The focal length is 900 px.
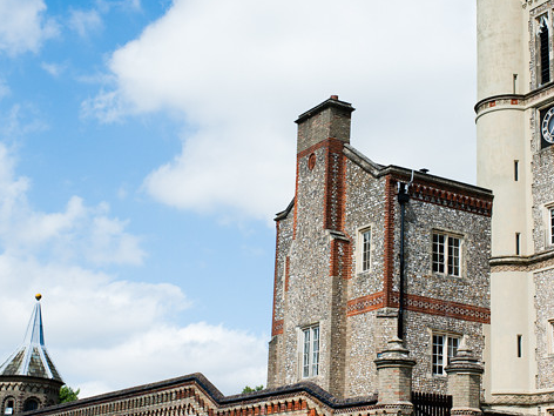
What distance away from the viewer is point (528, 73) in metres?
36.0

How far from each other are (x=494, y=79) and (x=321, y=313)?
12.2m

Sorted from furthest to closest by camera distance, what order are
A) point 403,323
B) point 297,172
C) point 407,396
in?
point 297,172
point 403,323
point 407,396

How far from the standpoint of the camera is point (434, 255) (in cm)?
3223

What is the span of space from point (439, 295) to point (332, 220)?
4842 millimetres

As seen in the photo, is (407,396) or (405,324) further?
(405,324)

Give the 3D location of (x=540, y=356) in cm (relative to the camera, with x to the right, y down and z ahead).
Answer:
(955, 538, 3228)

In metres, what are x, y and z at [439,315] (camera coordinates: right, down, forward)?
(5.73, 3.78, 31.58)

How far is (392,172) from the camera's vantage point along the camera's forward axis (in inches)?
1247

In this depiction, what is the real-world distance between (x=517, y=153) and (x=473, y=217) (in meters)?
3.43

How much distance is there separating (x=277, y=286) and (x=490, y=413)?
14.7 m

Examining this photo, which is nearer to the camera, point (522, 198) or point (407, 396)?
point (407, 396)

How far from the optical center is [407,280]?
102 feet

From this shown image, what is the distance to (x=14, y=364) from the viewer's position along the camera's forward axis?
2207 inches

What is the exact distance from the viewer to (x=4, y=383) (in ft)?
182

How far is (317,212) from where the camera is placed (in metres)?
34.0

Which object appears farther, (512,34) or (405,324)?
(512,34)

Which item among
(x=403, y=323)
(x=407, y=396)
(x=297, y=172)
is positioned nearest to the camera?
(x=407, y=396)

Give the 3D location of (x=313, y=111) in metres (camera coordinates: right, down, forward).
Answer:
(1.46, -3.79, 35.28)

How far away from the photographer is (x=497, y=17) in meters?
36.9

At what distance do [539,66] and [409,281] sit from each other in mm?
11148

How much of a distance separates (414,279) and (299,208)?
612 cm

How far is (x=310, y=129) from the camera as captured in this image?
35.5 meters
